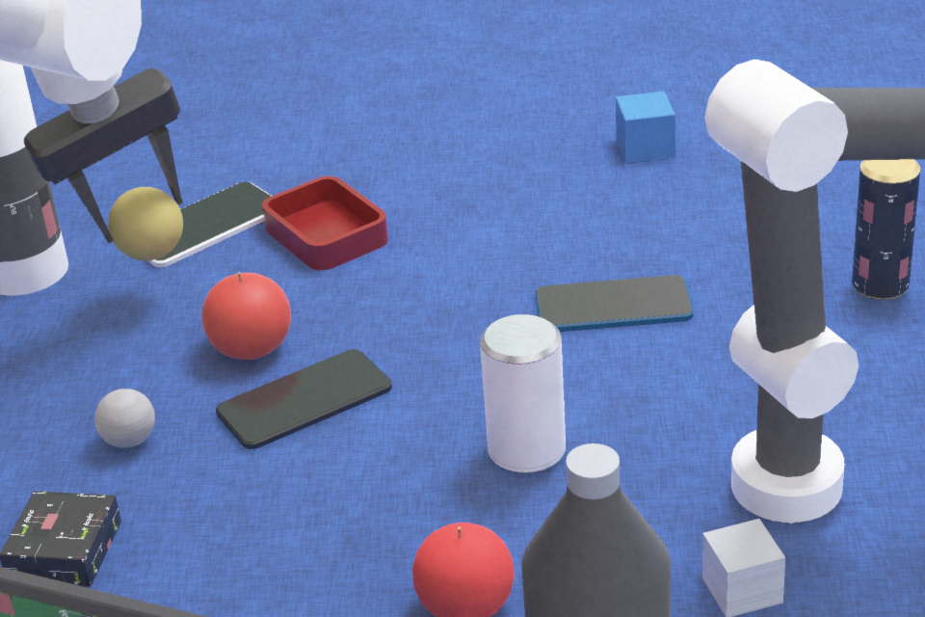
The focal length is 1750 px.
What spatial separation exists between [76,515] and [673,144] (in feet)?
2.560

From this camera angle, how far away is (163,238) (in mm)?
1641

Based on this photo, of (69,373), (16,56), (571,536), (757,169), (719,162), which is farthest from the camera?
(719,162)

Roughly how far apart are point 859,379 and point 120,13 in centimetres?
71.0

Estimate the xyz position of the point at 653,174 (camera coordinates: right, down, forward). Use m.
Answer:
(0.203, -0.142, 1.850)

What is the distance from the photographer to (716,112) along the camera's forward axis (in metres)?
1.222

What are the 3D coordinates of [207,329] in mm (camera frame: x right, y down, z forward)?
(-232, 19, 1593)

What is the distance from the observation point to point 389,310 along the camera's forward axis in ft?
5.488

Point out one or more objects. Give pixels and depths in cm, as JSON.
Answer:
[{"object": "cube", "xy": [646, 127], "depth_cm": 184.8}]

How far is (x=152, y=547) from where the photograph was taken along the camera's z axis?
1.418m

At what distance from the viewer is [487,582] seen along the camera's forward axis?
128.4cm

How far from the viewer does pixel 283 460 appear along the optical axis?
1.498 meters

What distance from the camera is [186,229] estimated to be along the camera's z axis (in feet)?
5.918

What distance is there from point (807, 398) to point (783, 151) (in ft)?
0.746

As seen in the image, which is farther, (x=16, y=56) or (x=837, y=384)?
(x=16, y=56)

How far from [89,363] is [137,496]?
0.208 metres

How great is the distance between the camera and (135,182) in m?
1.908
